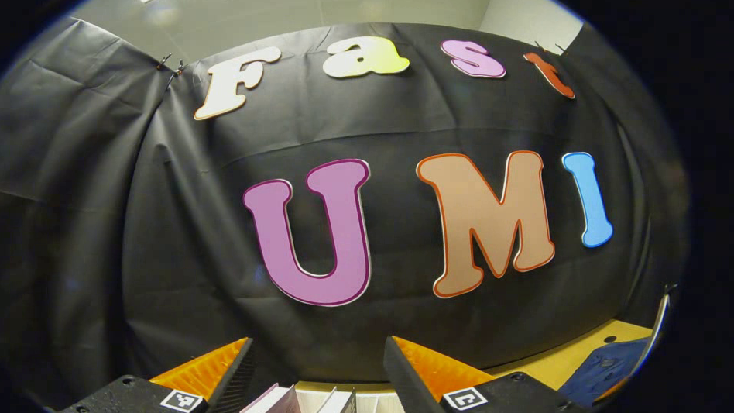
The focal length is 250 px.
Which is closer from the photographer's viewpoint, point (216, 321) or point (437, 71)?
point (216, 321)

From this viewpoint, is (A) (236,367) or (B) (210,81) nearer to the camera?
(A) (236,367)

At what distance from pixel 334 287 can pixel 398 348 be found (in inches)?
13.42

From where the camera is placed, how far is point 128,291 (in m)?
0.35

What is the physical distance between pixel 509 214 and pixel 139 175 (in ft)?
3.05

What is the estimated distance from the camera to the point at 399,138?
50.8cm

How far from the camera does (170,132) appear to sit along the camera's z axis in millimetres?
571

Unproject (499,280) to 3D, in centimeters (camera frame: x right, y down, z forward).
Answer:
(28.8, 16.2, 44.8)

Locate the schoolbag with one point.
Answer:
(602,380)

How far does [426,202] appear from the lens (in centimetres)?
46.7

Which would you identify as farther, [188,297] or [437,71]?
[437,71]

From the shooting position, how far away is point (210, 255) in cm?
49.2

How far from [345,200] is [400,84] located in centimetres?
38.3

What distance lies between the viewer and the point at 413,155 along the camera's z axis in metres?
0.49

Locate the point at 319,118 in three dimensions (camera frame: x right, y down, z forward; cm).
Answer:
(-10.4, -23.8, 54.9)

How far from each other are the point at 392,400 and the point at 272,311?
0.34 m

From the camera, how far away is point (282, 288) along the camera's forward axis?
47.2cm

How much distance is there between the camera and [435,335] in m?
0.45
